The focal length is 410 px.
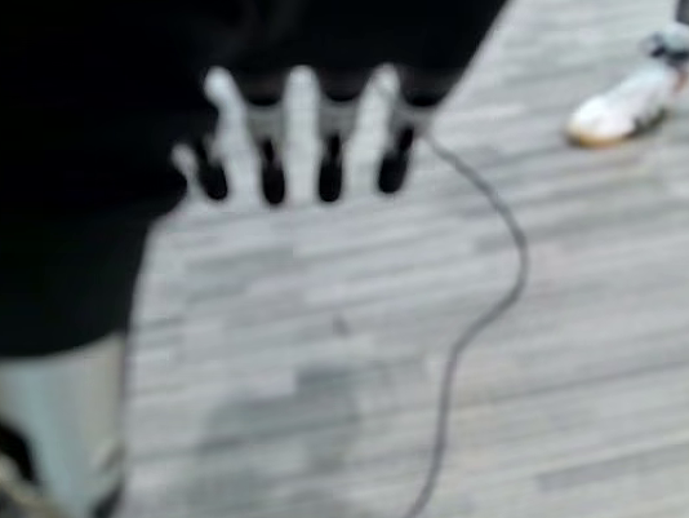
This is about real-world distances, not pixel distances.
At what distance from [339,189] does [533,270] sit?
2.110 feet

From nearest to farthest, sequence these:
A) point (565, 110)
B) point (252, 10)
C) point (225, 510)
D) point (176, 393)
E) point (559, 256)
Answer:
point (252, 10) < point (225, 510) < point (176, 393) < point (559, 256) < point (565, 110)

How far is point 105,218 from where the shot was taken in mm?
85

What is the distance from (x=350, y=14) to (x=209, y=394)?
0.63 meters

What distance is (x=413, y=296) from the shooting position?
0.72m

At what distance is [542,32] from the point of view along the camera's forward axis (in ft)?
3.78

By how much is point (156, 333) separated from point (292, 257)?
0.28m

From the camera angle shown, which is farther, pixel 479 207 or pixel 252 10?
pixel 479 207

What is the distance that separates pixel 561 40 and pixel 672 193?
0.54 metres

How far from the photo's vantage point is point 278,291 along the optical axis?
73.1 cm

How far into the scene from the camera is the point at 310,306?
2.335ft

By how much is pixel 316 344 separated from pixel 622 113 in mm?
787

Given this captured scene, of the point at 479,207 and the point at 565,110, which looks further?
the point at 565,110

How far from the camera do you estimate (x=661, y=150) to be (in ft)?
2.90

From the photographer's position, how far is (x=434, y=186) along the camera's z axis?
86.1cm

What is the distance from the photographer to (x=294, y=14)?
3.44 inches

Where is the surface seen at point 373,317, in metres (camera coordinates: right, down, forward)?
(0.049, 0.099, 0.697)

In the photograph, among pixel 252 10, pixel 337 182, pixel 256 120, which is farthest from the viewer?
pixel 337 182

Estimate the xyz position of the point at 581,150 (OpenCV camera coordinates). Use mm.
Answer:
(488, -224, 899)

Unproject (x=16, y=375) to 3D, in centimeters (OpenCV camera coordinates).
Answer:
(-8.8, 3.1, 10.2)

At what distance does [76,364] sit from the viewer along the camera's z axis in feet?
0.35

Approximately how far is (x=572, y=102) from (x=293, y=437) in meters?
0.94

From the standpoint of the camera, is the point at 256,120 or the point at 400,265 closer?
the point at 256,120
